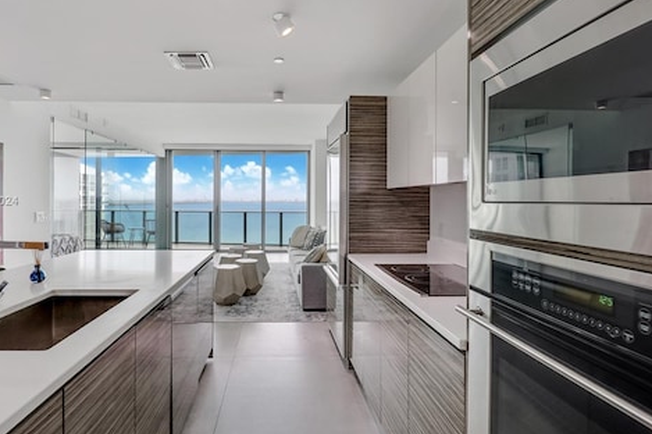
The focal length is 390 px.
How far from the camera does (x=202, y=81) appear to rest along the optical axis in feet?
10.9

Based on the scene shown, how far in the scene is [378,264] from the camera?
2728 mm

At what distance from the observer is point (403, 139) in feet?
8.82

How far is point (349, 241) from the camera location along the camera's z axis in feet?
10.3

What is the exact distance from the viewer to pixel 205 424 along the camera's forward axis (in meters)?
2.35

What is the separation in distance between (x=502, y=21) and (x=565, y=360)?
857 millimetres

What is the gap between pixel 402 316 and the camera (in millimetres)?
1943

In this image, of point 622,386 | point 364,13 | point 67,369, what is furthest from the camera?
point 364,13

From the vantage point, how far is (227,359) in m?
3.31

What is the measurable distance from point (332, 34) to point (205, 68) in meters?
1.14

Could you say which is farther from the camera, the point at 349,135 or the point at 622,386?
the point at 349,135

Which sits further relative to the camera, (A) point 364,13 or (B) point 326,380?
(B) point 326,380

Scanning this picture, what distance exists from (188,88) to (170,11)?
1.54 meters

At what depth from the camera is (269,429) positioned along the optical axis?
2.35 m

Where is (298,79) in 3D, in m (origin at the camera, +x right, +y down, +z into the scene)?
(-0.26, -1.21, 3.35)

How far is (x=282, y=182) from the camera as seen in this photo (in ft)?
30.6

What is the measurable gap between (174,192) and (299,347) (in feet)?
21.2

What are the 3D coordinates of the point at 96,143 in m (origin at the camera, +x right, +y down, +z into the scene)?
(-3.44, -1.09, 5.42)

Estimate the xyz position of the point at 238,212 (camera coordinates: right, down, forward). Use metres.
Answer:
(-2.16, -0.13, 9.23)

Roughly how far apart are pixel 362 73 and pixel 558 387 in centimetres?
280

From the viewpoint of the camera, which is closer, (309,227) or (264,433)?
(264,433)

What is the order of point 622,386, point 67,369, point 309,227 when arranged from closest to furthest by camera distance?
point 622,386, point 67,369, point 309,227

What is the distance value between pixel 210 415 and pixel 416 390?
1.42m
